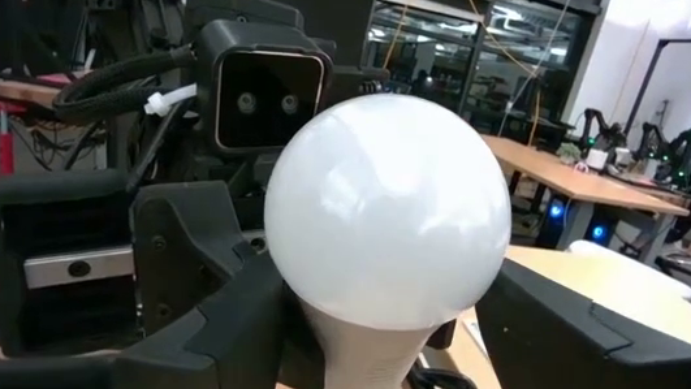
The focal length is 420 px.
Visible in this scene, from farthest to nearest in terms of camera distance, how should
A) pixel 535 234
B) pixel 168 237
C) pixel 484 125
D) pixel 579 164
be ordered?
pixel 484 125 → pixel 535 234 → pixel 579 164 → pixel 168 237

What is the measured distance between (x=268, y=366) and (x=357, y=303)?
0.023 m

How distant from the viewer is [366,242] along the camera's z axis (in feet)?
0.241

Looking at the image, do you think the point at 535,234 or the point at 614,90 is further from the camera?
the point at 614,90

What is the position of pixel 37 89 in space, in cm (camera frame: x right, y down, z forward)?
(-134.4, -45.9, 185.9)

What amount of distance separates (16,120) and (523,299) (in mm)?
2308

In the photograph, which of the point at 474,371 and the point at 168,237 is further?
the point at 474,371

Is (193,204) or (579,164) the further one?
(579,164)

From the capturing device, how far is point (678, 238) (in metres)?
2.852

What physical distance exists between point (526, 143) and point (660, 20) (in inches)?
79.58

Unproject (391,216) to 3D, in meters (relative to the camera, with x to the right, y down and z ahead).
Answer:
(0.008, 0.004, 0.073)

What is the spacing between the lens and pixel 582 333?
6.5cm

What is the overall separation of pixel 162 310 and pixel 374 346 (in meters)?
0.081

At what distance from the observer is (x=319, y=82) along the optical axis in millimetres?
170

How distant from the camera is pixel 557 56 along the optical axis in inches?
177.51

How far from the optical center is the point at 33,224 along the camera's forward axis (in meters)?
0.133

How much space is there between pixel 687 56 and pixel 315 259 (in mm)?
4820

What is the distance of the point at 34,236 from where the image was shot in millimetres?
135

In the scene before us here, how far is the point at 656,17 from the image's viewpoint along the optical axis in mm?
4113

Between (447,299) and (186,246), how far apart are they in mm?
86

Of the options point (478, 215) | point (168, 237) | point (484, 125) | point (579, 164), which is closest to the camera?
point (478, 215)

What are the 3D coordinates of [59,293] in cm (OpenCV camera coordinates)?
(-9.5, 3.3, 14.1)

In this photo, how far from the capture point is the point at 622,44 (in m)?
4.148
